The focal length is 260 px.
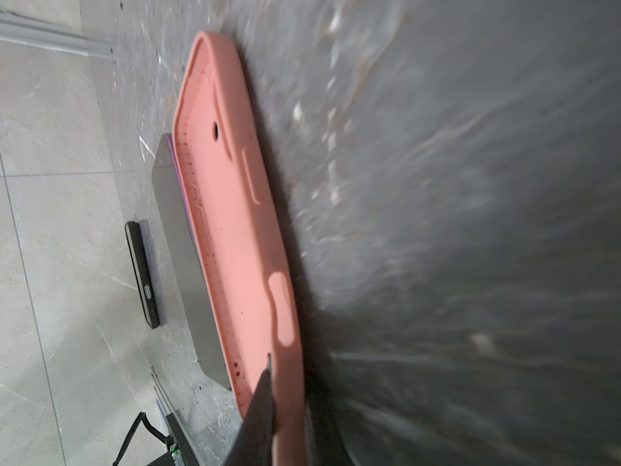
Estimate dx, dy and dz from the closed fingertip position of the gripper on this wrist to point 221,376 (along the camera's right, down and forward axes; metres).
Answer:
(-0.051, 0.039, 0.075)

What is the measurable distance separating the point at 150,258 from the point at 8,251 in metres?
0.398

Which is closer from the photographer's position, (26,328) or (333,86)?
(333,86)

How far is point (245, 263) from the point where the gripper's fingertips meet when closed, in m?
0.046

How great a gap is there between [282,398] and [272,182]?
0.066 metres

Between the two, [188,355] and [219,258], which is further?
[188,355]

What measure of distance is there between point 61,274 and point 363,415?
68.3 cm

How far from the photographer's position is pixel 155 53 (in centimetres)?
16.9

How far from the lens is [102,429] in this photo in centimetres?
51.7

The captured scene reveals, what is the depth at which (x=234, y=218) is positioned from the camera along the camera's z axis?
0.111 metres

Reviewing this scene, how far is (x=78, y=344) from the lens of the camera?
0.508 meters

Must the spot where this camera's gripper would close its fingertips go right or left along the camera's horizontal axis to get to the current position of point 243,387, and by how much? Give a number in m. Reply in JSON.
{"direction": "left", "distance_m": 0.027}

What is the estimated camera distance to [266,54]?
8.4 cm

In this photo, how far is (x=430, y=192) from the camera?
0.178ft

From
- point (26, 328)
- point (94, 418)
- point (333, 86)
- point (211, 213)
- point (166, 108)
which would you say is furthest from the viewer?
point (94, 418)

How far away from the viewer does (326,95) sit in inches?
2.71

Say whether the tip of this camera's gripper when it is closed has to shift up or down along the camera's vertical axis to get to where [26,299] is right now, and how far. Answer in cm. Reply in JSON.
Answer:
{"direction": "down", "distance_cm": 7.2}

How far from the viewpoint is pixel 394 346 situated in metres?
0.066

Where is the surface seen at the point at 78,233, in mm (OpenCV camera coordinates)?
(-505, 0, 526)

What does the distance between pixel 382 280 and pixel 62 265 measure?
695 mm

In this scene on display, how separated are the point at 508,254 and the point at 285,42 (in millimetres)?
76

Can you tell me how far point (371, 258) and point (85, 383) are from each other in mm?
718

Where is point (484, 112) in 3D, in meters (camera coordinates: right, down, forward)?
(0.028, -0.019, 0.046)

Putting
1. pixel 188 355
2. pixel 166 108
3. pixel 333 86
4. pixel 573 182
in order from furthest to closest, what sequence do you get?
pixel 188 355 → pixel 166 108 → pixel 333 86 → pixel 573 182

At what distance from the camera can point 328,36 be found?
65 millimetres

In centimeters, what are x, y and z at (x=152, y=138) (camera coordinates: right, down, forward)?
(-13.7, -7.6, 21.5)

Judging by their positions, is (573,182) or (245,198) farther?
(245,198)
